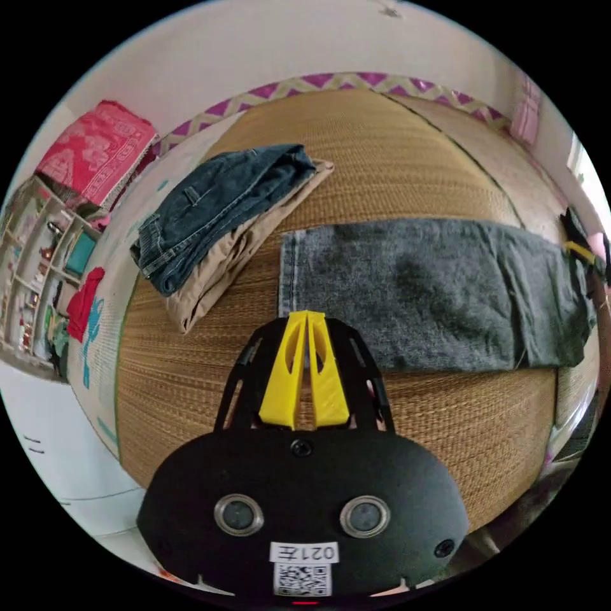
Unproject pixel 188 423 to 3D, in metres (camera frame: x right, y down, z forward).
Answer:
(-0.242, 0.226, 0.270)

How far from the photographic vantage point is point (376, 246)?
0.297 metres

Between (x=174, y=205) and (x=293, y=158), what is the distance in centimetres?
33.9

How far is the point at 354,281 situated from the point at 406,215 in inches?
8.07

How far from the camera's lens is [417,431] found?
0.210 meters

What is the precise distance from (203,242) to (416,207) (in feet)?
1.498

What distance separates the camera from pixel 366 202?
1.124ft

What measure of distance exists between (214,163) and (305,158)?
0.998 feet

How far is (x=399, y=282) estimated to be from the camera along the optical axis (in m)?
0.272

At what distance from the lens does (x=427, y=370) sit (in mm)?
234

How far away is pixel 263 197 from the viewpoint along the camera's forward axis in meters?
0.346

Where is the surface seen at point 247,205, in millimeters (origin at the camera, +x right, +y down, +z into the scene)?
(-130, -227, 334)

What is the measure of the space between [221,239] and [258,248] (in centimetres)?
7.9

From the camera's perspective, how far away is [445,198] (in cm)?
31.2

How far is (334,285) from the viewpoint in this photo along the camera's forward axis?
293 mm

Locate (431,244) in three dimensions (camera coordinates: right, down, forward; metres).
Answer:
(0.232, -0.125, 0.276)

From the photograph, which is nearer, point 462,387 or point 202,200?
point 462,387

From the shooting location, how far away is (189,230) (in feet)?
0.987

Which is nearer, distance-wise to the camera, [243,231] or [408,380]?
[408,380]

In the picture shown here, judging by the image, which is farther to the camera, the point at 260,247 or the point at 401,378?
the point at 260,247

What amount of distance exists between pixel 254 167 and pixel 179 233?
22.0cm
